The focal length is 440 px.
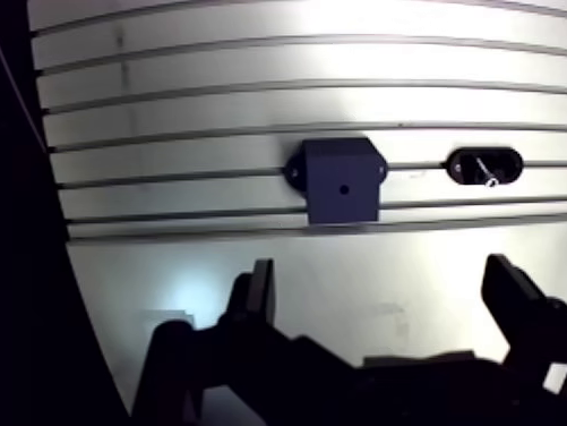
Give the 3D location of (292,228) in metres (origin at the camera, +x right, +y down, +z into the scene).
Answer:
(0.011, 0.019, 0.535)

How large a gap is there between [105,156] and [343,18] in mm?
321

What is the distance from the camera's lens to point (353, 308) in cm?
57.2

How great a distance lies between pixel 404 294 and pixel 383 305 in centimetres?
3.3

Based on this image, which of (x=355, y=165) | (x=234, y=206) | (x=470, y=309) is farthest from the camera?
(x=470, y=309)

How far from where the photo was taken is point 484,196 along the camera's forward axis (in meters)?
0.515

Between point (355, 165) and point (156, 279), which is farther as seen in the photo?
point (156, 279)

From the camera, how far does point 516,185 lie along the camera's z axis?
505 mm

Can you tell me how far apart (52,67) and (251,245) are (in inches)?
13.16

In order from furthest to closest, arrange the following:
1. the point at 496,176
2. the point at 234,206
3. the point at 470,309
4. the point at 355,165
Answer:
the point at 470,309
the point at 234,206
the point at 496,176
the point at 355,165

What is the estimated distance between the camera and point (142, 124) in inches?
18.98

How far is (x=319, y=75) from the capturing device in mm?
458

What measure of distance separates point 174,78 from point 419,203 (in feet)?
1.076

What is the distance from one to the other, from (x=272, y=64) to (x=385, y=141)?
0.156 m

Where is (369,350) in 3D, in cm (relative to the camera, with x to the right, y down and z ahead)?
(12.4, 20.0, 60.1)

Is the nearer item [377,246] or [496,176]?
[496,176]

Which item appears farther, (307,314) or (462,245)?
(307,314)

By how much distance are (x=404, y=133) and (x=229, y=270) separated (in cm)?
27.4

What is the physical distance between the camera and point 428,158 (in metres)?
0.494

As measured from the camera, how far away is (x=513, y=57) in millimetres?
440

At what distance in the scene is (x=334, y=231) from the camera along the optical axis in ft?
1.737

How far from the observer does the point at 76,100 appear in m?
0.469

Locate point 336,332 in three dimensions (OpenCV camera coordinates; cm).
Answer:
(7.3, 16.6, 58.7)
